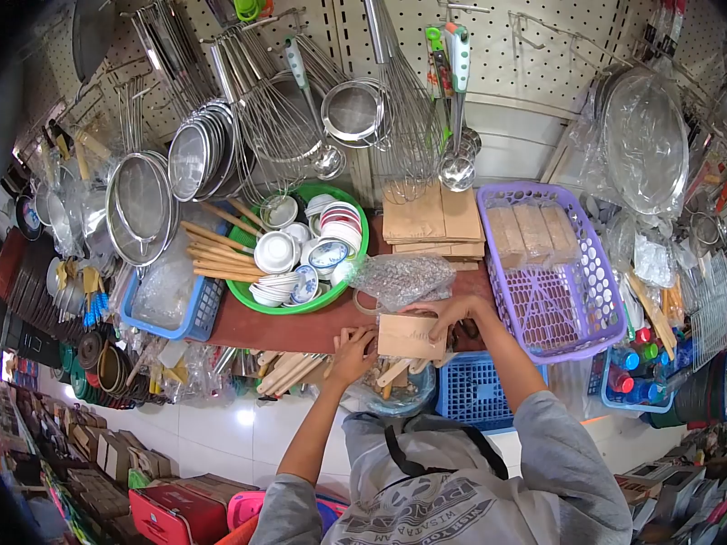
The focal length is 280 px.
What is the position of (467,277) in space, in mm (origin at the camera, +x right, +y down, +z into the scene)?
(264, 14, 679)

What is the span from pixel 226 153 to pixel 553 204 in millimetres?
790

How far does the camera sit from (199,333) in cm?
61.8

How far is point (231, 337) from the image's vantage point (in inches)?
25.67

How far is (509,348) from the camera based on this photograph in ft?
1.32

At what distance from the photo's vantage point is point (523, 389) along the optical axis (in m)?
0.36

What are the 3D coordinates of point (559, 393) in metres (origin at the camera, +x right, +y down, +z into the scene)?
(0.816, 0.511, 0.881)

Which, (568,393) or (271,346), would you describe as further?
(568,393)

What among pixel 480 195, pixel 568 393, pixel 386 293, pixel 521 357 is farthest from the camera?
pixel 568 393

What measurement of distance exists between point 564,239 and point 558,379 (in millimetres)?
708

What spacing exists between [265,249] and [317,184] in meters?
0.22

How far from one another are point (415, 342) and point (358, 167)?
42.4 centimetres

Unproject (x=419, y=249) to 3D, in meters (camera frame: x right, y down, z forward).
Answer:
(0.120, -0.050, 0.599)

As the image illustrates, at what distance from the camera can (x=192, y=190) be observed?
0.38 metres

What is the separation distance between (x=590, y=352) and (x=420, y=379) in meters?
0.67

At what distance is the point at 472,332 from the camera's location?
605 millimetres

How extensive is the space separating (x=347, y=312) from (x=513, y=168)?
0.58 meters

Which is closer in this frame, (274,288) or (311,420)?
(311,420)

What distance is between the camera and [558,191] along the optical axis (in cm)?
63.0

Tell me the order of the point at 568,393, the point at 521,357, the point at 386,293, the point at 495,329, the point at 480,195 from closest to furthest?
the point at 521,357, the point at 495,329, the point at 386,293, the point at 480,195, the point at 568,393

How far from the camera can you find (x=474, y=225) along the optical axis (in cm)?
55.6

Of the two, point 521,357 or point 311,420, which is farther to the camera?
point 311,420

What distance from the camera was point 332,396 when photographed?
19.19 inches
